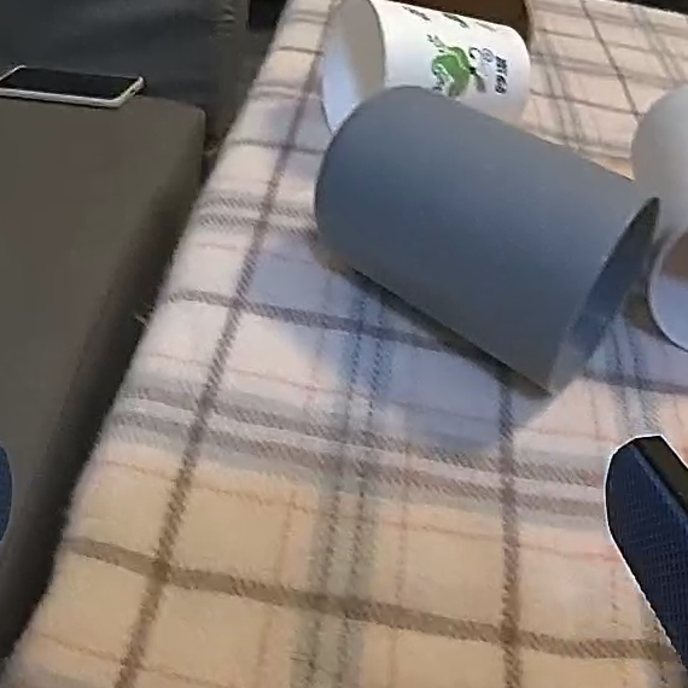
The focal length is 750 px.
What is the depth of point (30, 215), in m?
0.615
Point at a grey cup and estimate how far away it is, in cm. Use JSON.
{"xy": [497, 231], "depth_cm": 21.0}
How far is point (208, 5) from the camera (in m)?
0.755
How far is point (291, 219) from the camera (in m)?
0.300
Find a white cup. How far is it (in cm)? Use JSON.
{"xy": [383, 46], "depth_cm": 29.9}
